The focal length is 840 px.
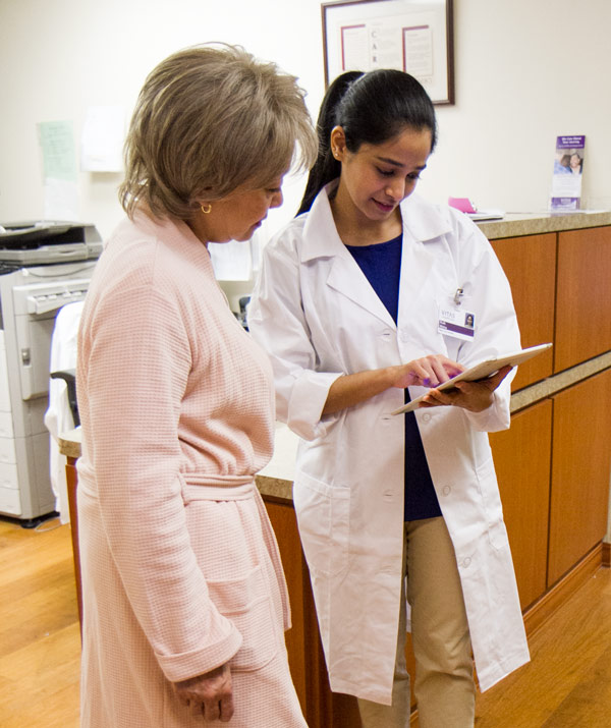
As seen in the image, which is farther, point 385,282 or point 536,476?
point 536,476

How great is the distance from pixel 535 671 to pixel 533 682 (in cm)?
6

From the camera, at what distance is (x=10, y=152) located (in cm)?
423

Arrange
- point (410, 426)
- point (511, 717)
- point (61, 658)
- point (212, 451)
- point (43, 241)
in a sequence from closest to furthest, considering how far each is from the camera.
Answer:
point (212, 451)
point (410, 426)
point (511, 717)
point (61, 658)
point (43, 241)

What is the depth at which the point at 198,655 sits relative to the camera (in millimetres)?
879

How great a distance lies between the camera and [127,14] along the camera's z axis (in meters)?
3.69

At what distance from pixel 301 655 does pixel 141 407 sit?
103 centimetres

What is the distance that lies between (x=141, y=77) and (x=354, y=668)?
2.95m

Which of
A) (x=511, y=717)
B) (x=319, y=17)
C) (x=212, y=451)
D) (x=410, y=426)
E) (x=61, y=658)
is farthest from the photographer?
(x=319, y=17)

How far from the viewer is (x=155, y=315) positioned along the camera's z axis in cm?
86

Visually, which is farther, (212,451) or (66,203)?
(66,203)

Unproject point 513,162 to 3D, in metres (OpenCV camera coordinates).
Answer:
(0.73, -0.70, 2.93)

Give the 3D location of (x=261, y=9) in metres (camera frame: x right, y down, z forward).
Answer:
(-0.18, -1.41, 3.36)

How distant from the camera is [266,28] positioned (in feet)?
11.0

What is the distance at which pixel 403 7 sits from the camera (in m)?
2.98

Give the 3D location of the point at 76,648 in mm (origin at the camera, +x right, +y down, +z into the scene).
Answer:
(-691, 859, 2545)

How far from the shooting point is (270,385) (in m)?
1.01

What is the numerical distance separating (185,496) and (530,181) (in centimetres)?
232

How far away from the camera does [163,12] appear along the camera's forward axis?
3.59 meters

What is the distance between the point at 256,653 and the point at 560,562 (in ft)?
6.24

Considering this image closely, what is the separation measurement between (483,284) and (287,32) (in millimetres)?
2132

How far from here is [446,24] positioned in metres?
2.92
